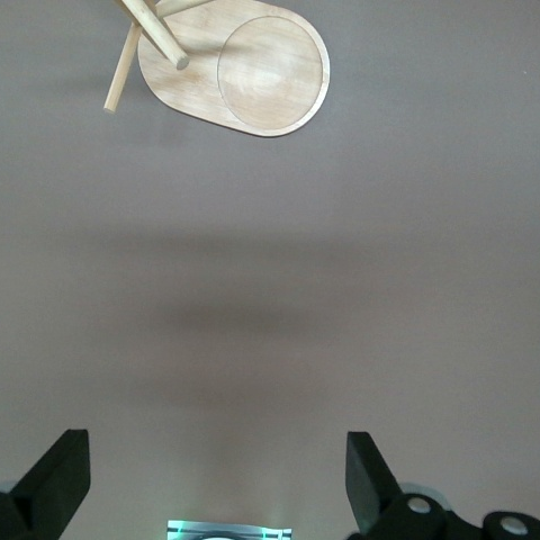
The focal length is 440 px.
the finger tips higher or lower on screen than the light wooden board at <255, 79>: Lower
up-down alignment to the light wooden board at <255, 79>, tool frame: Up by 25.4 cm
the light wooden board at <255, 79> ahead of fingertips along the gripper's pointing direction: 35.2 cm
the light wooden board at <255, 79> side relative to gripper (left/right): Right
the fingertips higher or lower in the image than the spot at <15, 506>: Higher
